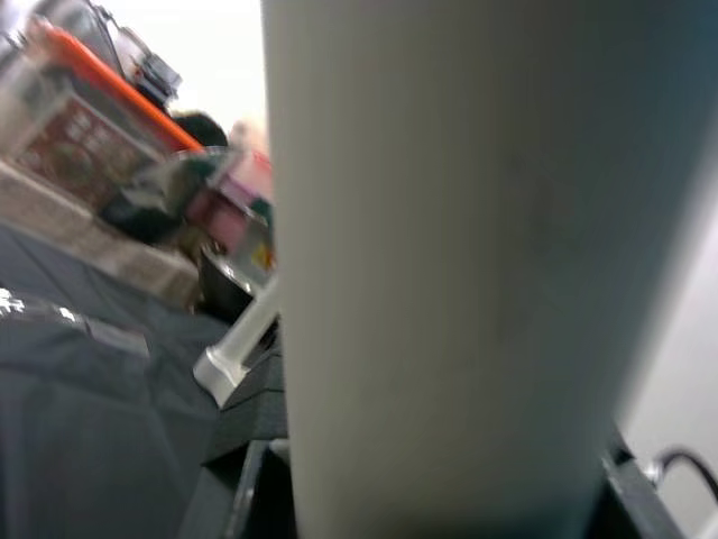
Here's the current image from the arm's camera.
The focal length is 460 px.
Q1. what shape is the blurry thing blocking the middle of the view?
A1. It looks like a smooth, upright column that widens toward the top.

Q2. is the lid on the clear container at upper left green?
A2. No, it's orange.

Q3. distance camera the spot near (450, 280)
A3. From the look of it, the spot near (450, 280) is 5.6 cm from the camera.

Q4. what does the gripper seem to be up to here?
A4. Gripping or holding a pale object

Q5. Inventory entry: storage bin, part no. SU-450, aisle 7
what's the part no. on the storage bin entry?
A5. SU-450

